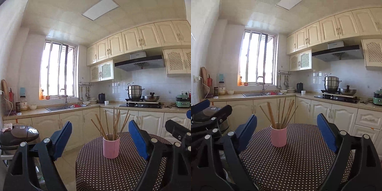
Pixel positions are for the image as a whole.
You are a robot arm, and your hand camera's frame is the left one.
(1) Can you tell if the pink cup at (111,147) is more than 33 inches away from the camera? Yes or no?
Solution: no
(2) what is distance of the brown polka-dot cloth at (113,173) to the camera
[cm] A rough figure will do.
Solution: Estimated at 24 centimeters.
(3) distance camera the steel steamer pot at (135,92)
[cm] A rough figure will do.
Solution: 152 centimeters from the camera.
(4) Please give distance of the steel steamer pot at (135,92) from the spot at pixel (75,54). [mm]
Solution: Estimated: 1766 millimeters.
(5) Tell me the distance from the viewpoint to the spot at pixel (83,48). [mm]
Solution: Somewhere near 2268 millimeters.
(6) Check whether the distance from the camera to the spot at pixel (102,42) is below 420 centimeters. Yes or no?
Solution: yes
